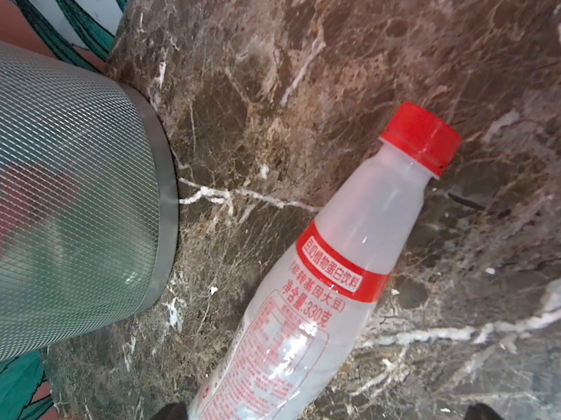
Question: To push the milky white plastic bottle located at 313,303 toward the red cap located at 419,131, should I put my hand on the left or right side of the milky white plastic bottle located at 313,303, as seen from the camera?
Answer: left

Question: From the camera's view, the space between the red cap located at 419,131 and the milky white plastic bottle located at 313,303 lies on which side of the milky white plastic bottle located at 313,303, left or right?
Answer: right

